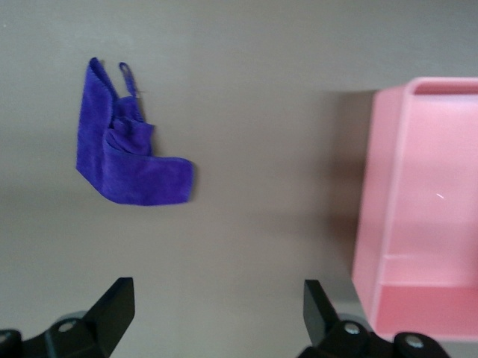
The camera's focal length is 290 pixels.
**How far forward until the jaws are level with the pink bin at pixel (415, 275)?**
27.7 centimetres.

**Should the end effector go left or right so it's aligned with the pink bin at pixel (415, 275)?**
Right.

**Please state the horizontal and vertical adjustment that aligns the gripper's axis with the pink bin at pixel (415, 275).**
Right 29.2 centimetres; down 12.6 centimetres.

